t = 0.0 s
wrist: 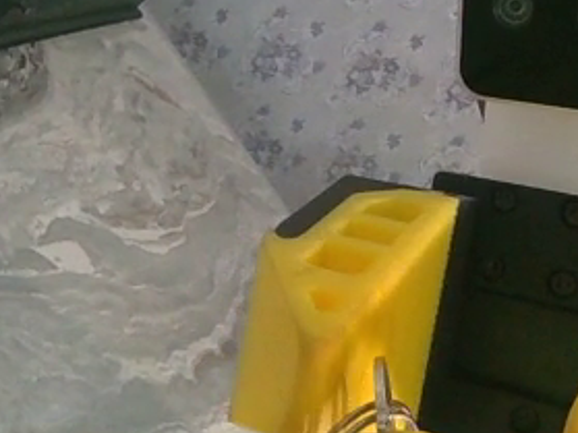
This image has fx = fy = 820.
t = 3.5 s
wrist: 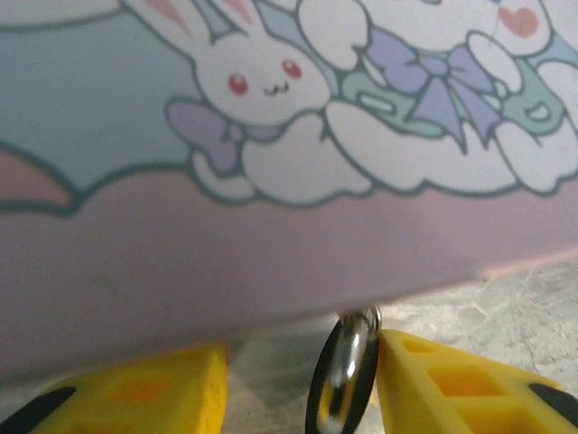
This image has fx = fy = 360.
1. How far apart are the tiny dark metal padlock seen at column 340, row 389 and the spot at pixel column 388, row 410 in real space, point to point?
2.0 centimetres
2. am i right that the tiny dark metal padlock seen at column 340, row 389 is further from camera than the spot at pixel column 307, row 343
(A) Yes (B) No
B
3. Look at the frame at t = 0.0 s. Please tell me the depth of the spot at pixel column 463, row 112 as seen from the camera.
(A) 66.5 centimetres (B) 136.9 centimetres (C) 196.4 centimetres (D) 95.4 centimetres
A
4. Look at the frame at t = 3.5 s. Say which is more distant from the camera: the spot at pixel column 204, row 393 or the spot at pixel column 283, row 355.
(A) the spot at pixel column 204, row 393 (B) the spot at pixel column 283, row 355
B
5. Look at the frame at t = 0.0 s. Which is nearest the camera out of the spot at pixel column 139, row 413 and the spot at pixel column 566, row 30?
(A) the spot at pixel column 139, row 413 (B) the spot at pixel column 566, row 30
B
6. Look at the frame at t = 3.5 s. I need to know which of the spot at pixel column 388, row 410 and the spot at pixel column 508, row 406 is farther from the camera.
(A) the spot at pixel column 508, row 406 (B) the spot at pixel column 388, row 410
B
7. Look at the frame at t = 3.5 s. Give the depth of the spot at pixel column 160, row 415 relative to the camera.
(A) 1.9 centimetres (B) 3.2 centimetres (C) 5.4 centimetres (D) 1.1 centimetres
C
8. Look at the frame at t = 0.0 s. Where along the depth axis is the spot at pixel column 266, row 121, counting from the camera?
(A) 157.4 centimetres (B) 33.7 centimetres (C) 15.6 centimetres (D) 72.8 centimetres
D
